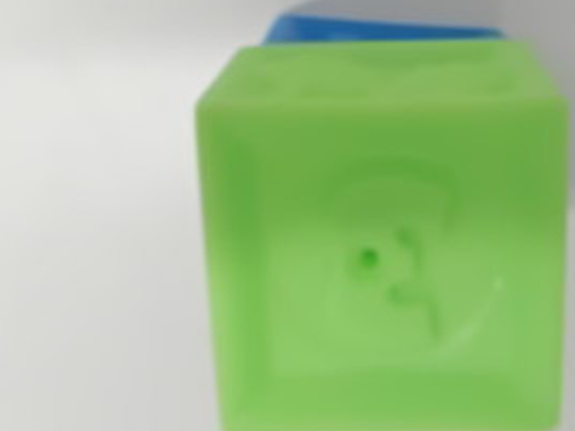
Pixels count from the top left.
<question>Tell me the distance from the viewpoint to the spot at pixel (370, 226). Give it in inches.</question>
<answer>6.6</answer>
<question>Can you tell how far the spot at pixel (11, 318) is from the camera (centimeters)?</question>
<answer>29.1</answer>
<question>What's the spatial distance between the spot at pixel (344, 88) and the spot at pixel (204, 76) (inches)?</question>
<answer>3.9</answer>
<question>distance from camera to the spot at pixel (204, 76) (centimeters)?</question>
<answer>26.6</answer>
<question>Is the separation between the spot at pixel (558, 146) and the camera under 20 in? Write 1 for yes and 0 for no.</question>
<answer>1</answer>
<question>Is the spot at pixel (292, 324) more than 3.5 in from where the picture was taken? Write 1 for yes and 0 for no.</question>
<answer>1</answer>
